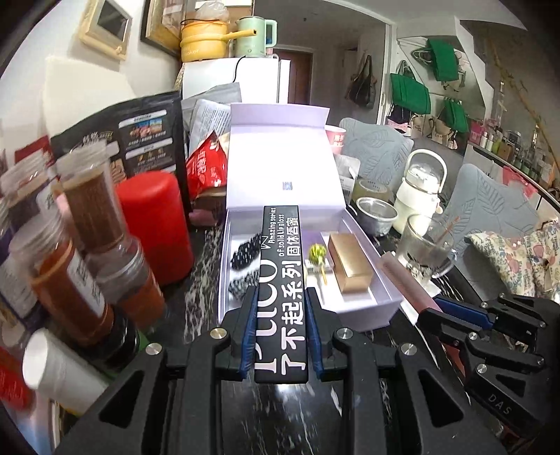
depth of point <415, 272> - 26.6 cm
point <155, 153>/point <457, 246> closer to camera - point <155, 153>
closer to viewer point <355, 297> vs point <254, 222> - point <355, 297>
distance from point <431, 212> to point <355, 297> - 26.8 cm
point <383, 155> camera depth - 66.5 cm
